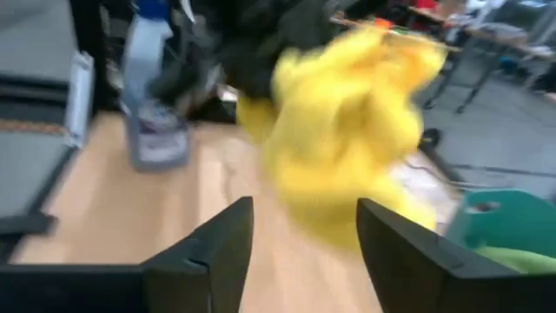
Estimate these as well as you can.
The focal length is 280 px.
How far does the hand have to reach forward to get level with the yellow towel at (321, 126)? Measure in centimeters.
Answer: ~3.0 centimeters
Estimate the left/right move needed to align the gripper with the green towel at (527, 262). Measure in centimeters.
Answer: right by 28.9 centimeters
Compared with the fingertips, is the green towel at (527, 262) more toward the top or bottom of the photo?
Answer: bottom
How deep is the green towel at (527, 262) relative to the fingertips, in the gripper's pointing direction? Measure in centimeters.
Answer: ~17.7 centimeters
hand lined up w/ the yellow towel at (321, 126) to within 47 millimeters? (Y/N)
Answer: Y
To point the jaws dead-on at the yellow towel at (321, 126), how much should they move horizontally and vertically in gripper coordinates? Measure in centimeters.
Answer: right by 0.9 centimeters, up by 2.4 centimeters
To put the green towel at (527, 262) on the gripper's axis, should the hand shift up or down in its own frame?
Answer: down
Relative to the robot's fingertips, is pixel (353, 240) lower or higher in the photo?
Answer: lower
